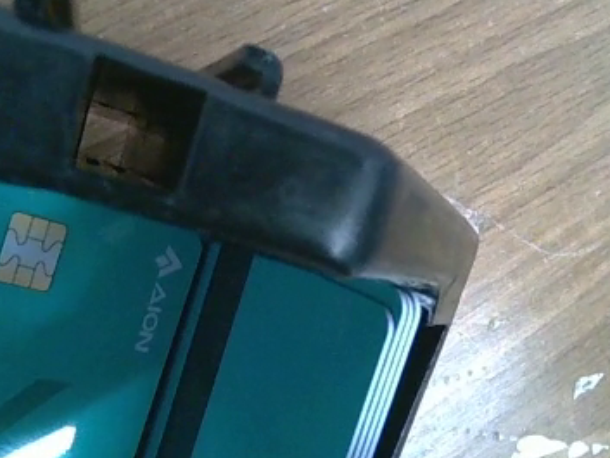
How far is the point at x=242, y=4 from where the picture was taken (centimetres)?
11.9 cm
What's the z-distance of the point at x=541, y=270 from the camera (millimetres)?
145 mm
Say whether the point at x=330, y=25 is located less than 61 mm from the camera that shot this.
no
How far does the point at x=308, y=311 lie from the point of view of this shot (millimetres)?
88 mm
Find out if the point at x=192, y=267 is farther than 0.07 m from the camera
yes
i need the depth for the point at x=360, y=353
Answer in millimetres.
77 mm
